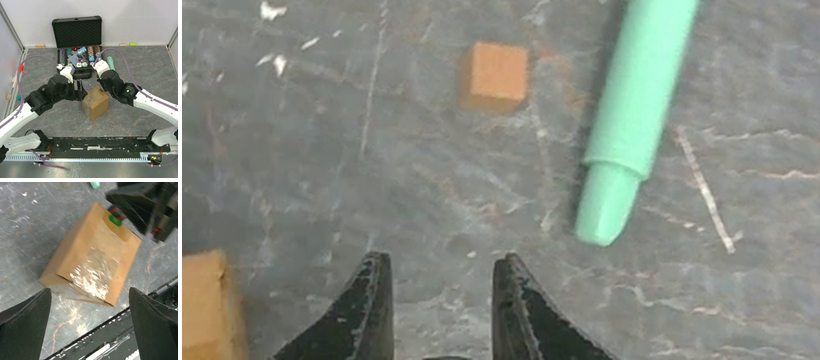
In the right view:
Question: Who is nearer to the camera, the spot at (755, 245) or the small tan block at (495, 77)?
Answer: small tan block at (495, 77)

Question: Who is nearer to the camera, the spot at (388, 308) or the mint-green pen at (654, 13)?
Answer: spot at (388, 308)

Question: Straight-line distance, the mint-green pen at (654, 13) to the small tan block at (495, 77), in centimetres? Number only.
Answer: 9

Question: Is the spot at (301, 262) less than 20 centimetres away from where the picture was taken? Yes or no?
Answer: no

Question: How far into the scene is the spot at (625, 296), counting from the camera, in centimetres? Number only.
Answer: 39

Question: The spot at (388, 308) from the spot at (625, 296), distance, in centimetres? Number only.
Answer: 27

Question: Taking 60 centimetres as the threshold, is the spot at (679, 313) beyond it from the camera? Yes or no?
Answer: no

